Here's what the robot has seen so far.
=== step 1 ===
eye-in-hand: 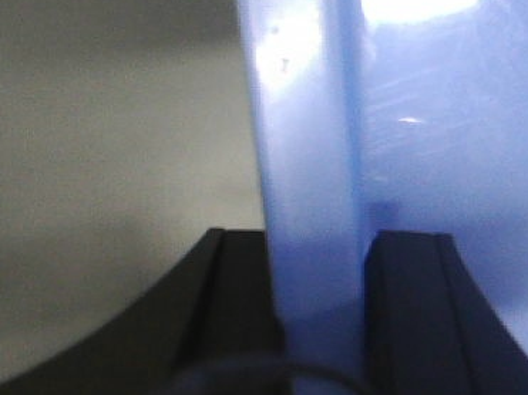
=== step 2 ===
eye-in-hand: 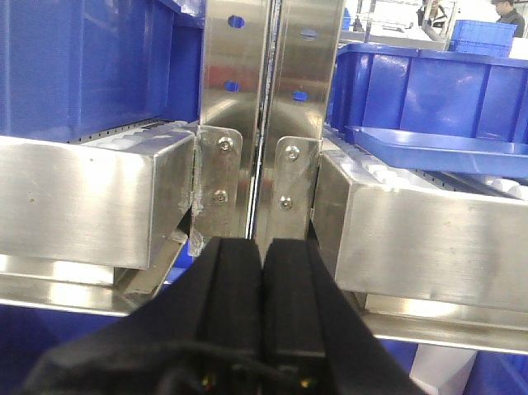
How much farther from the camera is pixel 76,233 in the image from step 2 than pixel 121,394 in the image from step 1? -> 165 mm.
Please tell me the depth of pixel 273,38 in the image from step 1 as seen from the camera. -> 86 mm.
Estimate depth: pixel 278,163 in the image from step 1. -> 92 mm.
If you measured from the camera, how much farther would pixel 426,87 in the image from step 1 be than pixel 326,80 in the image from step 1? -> 34 mm.
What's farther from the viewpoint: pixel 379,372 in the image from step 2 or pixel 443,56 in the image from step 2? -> Pixel 443,56 in the image from step 2.
